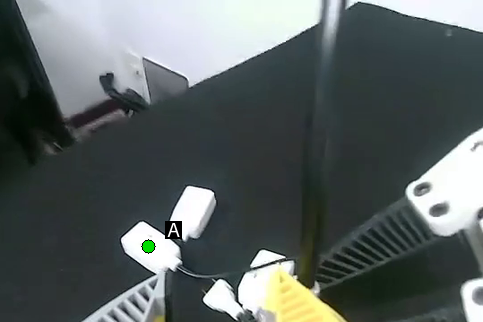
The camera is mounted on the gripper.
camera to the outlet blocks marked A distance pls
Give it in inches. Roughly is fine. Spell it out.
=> fourteen inches
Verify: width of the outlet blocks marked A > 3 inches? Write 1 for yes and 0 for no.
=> 0
